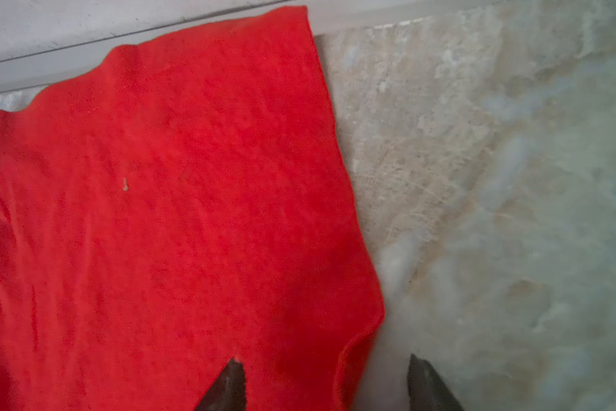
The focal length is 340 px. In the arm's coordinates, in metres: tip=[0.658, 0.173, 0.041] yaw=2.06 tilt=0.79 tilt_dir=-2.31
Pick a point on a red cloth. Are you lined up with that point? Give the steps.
Red cloth: pixel (172, 250)
Spot straight below the gripper: (332, 370)
Offset right in the picture ≈ -0.062 m
Offset up in the picture ≈ 0.034 m
Picture right, in the arm's axes = (cos(yaw), sin(yaw)) = (cos(2.06), sin(2.06)) = (-0.470, 0.883)
Picture up, in the arm's axes = (-sin(yaw), cos(yaw)) = (-0.883, -0.470)
Move = offset right × picture right + offset up × picture up = -0.062 × (-0.470, 0.883) + 0.034 × (-0.883, -0.470) = (-0.001, -0.071) m
Target = tip + move = (0.658, 0.173) + (-0.001, -0.071) = (0.657, 0.102) m
Length of the move = √((-0.001)² + (-0.071)²) = 0.071 m
Lined up (within 0.02 m)? 0.071 ≥ 0.02, so no
